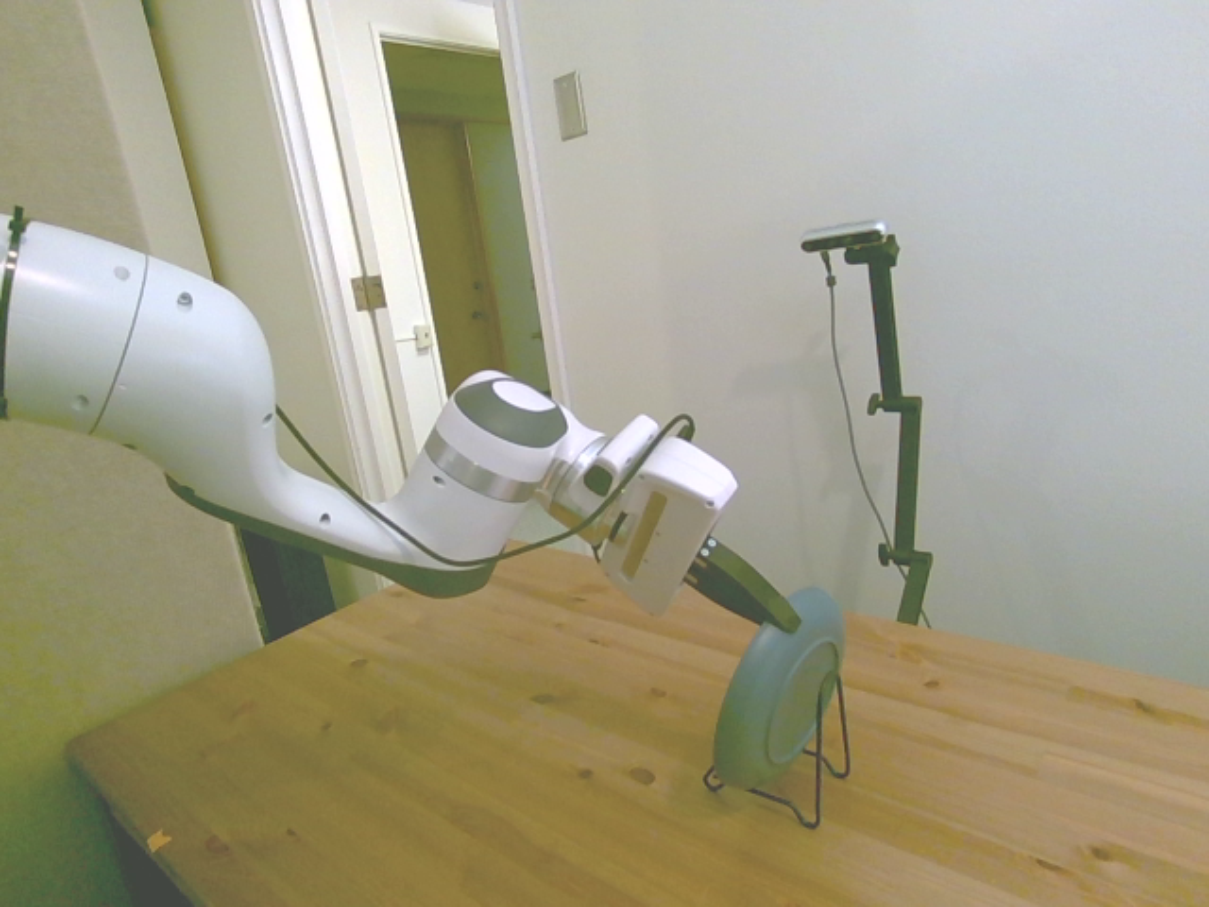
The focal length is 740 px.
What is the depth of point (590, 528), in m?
0.619
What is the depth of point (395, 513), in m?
0.575
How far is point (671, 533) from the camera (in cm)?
59.9
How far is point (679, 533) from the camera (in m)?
0.593
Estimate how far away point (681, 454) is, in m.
0.568
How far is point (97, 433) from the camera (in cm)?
41.3
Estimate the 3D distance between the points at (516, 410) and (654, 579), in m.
0.208
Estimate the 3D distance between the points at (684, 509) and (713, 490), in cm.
3.2
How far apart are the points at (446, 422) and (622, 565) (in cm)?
22.4
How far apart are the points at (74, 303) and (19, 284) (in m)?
0.023
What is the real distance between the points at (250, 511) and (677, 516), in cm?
30.6
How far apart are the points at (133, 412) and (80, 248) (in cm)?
8.8
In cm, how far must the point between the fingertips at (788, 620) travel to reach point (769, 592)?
2.8
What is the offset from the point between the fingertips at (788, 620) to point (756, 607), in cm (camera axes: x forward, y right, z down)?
-0.4, -2.7, -1.2
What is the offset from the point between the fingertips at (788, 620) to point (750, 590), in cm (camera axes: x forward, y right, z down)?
-0.6, -3.2, -2.6
